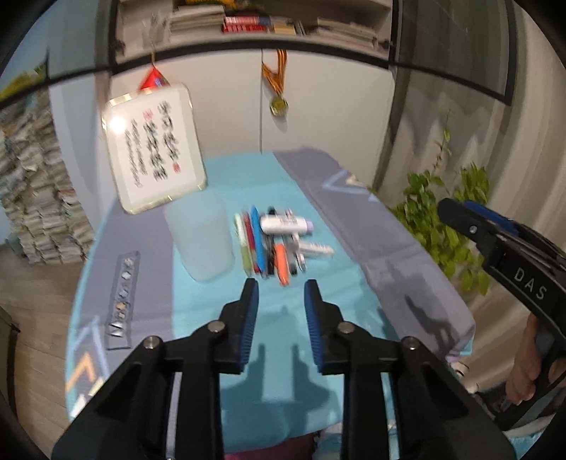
Which has the larger distance to the camera, the point at x=440, y=327 or the point at x=168, y=135?
A: the point at x=440, y=327 B: the point at x=168, y=135
B
How far from the camera would you say the point at x=212, y=116 is?
A: 617 mm B: 380 mm
A
Answer this for the image: the point at x=227, y=313 closer to the camera than the point at x=431, y=184?
A: No B: Yes
B
Ranking the point at x=392, y=58 and the point at x=427, y=266 by distance from the camera, which comes out farther?
A: the point at x=392, y=58 B: the point at x=427, y=266
A
Q: distance between the point at x=392, y=58 and the point at x=227, y=313?
A: 1493 mm B: 981 mm
B
What's the 3D distance the point at x=212, y=116 to the point at x=427, y=266?
A: 718 mm B: 470 mm C: 307 mm
A
